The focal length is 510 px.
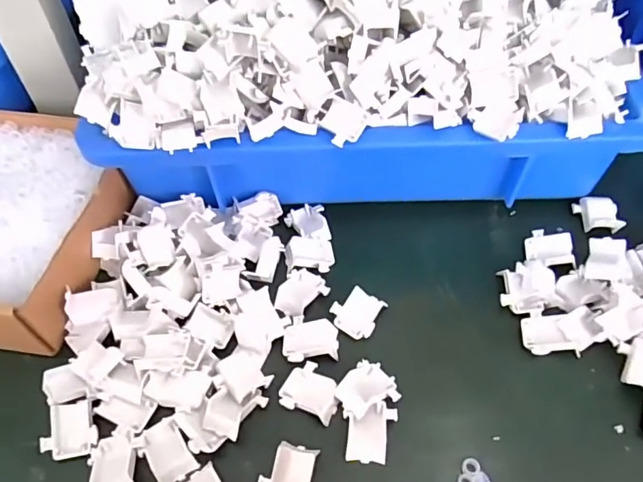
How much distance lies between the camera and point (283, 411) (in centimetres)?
29.0

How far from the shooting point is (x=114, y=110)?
0.309 meters

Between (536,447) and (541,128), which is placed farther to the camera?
(541,128)

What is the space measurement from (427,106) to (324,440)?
20.3 centimetres

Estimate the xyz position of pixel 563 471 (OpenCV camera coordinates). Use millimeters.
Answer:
(130, 124, 273)

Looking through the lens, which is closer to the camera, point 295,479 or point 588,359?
point 295,479

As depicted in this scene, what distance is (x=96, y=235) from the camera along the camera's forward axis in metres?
0.343

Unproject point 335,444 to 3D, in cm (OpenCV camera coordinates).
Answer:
(0.8, 11.3, 28.1)

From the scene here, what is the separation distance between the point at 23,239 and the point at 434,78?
27.7cm

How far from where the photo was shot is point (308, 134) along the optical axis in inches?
12.47

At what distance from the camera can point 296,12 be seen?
309mm

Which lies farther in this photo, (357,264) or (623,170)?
(623,170)

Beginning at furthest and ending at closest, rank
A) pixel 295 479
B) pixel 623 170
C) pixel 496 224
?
1. pixel 623 170
2. pixel 496 224
3. pixel 295 479

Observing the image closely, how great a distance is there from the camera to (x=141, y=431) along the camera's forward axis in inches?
11.15

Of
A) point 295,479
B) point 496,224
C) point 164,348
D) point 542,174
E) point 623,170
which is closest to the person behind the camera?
point 295,479

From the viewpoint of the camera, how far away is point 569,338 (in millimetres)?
307

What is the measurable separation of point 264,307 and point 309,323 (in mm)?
31

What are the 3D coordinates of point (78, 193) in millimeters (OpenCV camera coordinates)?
(-166, -33, 345)

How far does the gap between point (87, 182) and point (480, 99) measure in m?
0.267

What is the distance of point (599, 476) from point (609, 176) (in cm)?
29.0

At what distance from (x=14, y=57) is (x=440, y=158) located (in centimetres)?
32.0

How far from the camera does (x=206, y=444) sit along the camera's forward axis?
271 mm

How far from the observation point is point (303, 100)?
320mm
